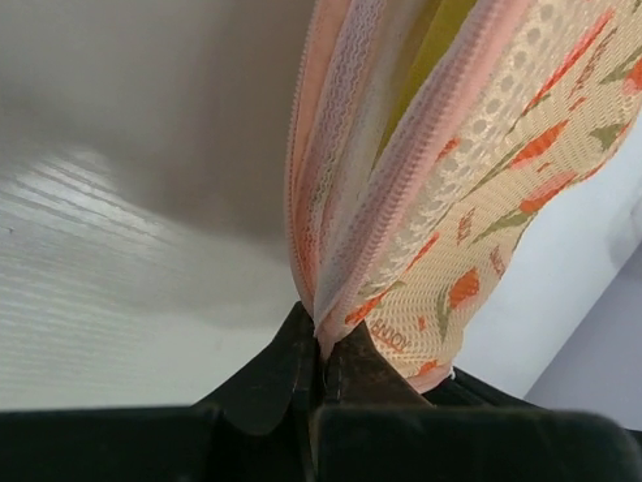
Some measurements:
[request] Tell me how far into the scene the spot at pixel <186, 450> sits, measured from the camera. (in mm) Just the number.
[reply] 38
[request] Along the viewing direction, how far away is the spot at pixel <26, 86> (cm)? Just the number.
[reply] 13.1
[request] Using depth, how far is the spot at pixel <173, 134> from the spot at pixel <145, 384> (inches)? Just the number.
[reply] 4.3
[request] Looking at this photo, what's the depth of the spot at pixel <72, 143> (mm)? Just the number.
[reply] 145
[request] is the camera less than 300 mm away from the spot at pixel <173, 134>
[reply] yes
